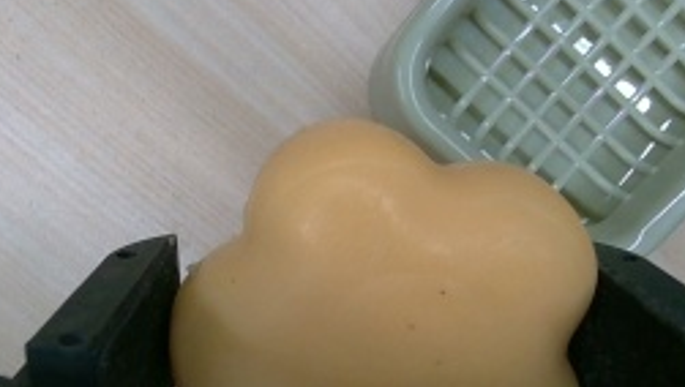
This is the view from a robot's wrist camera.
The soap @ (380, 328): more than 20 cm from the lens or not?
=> No
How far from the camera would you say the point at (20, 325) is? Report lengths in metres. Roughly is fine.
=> About 0.18 m.
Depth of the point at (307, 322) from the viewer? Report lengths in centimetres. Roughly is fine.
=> I'd say 8 cm.
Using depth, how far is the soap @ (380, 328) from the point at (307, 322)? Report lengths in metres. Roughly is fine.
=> Straight line: 0.01 m.
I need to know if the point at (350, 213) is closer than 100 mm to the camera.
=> Yes
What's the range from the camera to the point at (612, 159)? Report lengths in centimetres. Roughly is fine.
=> Depth: 18 cm.
